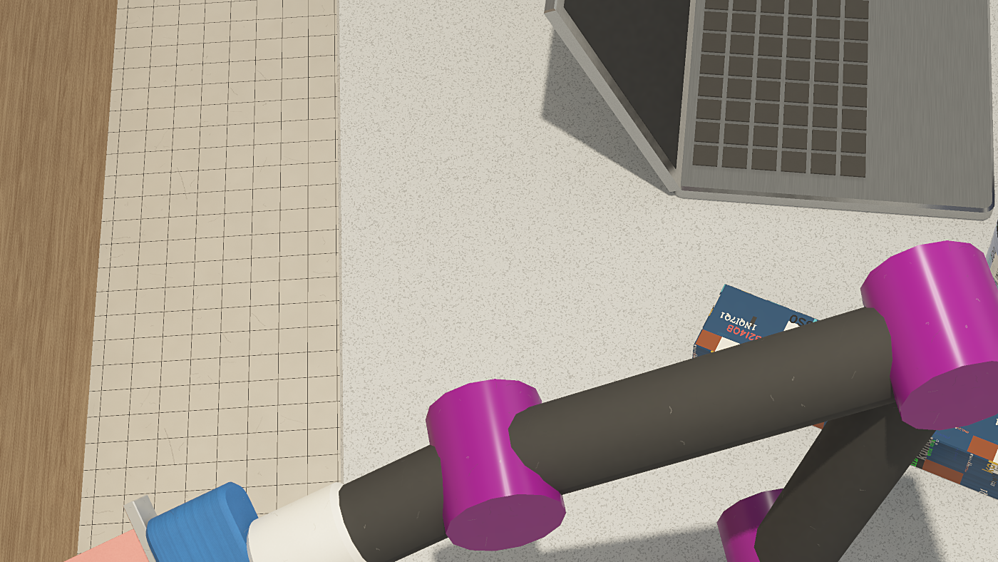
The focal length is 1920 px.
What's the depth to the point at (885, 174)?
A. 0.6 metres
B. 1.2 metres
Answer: B
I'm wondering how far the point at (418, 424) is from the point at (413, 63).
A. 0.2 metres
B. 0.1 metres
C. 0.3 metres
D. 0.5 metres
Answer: C
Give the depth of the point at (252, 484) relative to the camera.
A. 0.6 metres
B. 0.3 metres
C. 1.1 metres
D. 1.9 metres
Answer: D
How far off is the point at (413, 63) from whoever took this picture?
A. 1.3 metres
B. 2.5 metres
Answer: A
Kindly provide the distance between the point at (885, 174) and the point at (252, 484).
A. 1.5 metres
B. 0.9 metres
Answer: B
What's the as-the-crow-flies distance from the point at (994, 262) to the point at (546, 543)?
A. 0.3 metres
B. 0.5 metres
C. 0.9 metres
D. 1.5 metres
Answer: A
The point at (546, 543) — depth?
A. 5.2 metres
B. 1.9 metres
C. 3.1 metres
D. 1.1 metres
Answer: D
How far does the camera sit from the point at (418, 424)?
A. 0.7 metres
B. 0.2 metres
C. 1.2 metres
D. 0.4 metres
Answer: C
